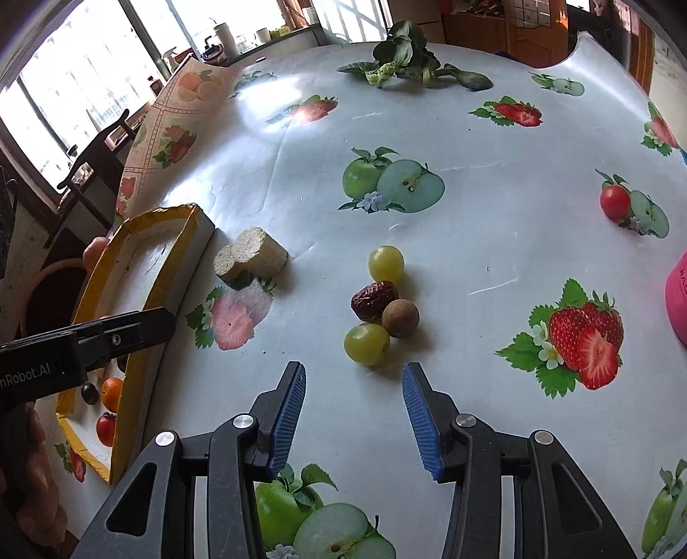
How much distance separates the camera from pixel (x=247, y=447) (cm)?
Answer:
6.7 cm
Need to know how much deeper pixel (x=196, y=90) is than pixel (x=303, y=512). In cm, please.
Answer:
26.5 cm
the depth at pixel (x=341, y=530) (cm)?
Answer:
10.2 cm
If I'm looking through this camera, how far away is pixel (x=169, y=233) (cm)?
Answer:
30.3 cm
